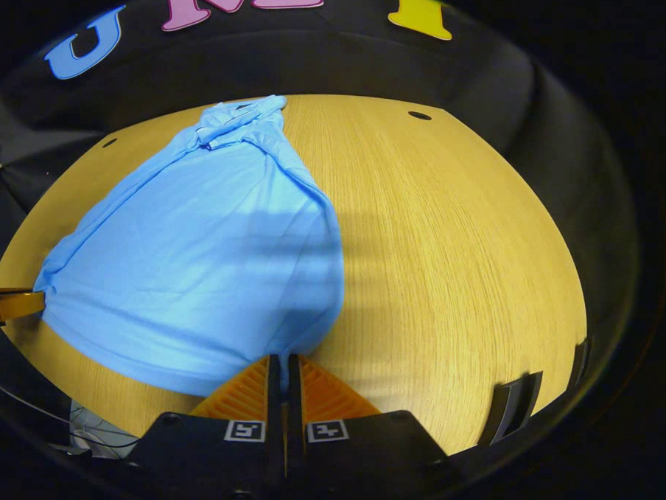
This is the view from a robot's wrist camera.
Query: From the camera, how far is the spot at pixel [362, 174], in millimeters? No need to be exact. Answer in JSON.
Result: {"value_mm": 252}
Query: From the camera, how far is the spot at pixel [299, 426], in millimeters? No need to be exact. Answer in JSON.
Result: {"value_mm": 65}
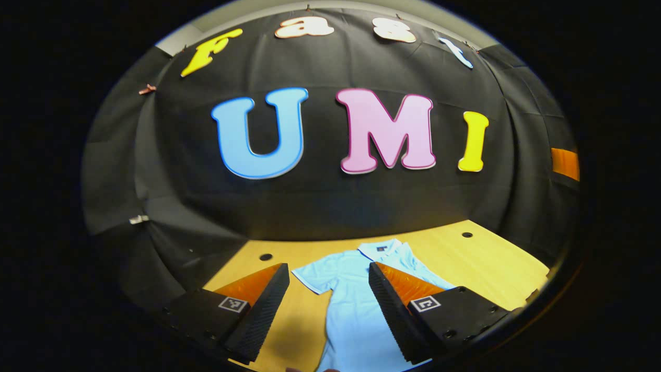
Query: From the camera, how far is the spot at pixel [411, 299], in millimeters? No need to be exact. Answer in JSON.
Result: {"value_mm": 70}
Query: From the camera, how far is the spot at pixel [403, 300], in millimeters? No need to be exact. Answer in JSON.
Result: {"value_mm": 71}
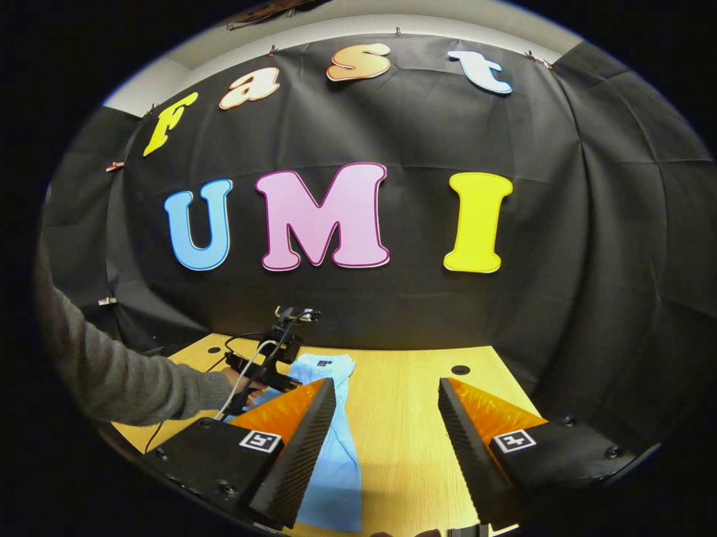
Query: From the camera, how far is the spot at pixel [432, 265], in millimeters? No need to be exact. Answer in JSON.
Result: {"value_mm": 618}
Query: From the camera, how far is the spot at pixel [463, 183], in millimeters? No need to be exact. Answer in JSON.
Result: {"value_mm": 537}
